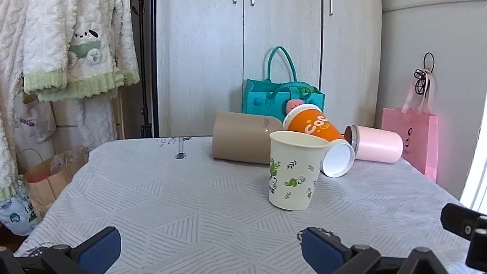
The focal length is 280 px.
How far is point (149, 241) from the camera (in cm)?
26.7
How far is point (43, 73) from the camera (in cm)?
59.2
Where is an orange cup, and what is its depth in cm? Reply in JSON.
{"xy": [306, 118], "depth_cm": 46.1}
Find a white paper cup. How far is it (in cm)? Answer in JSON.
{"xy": [296, 154], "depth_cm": 29.3}
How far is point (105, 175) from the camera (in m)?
0.396
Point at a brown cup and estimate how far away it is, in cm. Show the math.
Pixel: (241, 137)
Opposite edges: (244, 161), (249, 114)
Size in the image = √((249 − 244)² + (161 − 114)²) = 47 px
Real size ≈ 7.4 cm
Depth = focal length × real size / size in the image = 280 × 7.4 / 47 = 44.1 cm
